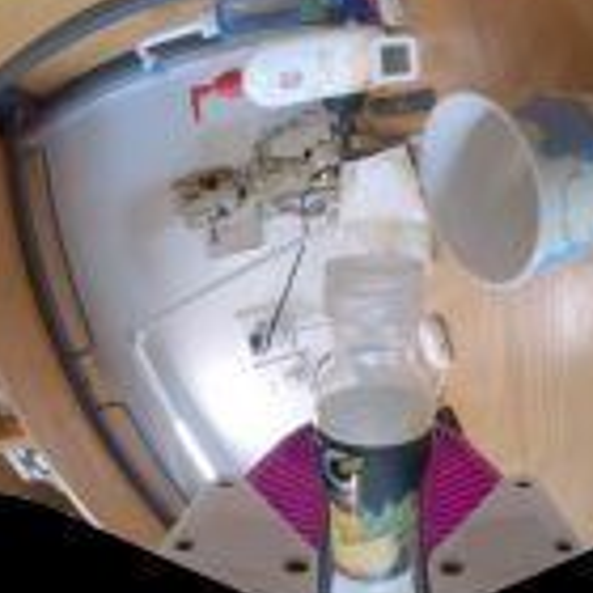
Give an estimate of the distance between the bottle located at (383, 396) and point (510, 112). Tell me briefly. The vector from the bottle located at (383, 396) to point (510, 112) has a length of 102 mm.
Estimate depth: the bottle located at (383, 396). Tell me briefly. The estimated depth of the bottle located at (383, 396) from the camera is 107 mm.
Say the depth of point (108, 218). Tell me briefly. From where the picture was taken, point (108, 218) is about 539 mm away.
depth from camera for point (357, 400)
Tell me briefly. The depth of point (357, 400) is 108 mm.
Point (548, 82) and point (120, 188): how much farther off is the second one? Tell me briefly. The distance from the camera to point (120, 188) exceeds that to point (548, 82) by 389 mm.
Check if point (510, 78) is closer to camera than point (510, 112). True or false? false
